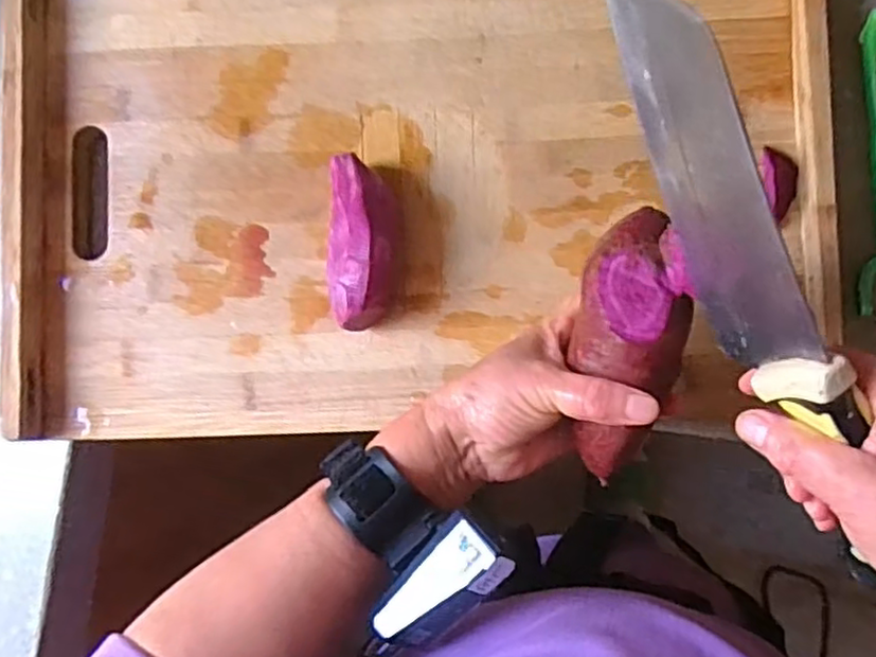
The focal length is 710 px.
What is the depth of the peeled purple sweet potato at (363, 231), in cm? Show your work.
Endpoints: (354, 153), (353, 332)
Real size ≈ 10.4 cm
Size in the image = √((354 - 353)² + (332 - 153)²) = 179 px
Depth = focal length · real size / size in the image = 710 · 10.4 / 179 = 41.3 cm
